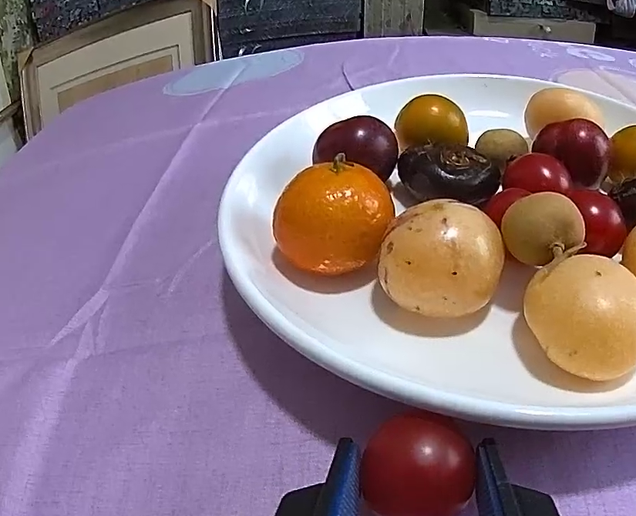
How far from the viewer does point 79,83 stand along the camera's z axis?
3.891 ft

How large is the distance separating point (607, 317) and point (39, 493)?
0.21 meters

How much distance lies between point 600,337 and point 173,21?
1284mm

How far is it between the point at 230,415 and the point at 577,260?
12.7 centimetres

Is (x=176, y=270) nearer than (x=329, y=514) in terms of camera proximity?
No

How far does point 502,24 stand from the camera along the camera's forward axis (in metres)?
1.10

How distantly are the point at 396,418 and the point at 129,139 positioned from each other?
1.244ft

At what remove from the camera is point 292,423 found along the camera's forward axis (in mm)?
150

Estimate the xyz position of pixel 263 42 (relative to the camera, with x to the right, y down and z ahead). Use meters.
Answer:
(-0.177, -0.606, 1.239)

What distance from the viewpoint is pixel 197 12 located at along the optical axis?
3.609 feet

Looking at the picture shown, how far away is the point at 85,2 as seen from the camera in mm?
1193

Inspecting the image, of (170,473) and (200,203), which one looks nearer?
(170,473)

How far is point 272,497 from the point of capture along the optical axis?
0.13m

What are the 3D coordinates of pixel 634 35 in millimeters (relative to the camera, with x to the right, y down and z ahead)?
(812, -663, 989)

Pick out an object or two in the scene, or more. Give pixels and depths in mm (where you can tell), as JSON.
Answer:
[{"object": "mandarin", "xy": [334, 216], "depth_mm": 169}, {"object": "small red tomato", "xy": [418, 480], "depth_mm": 101}, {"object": "white plate", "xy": [294, 301]}]

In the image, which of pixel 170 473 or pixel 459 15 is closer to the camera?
pixel 170 473

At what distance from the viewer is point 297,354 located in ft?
0.57

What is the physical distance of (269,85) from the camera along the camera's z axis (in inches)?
17.70
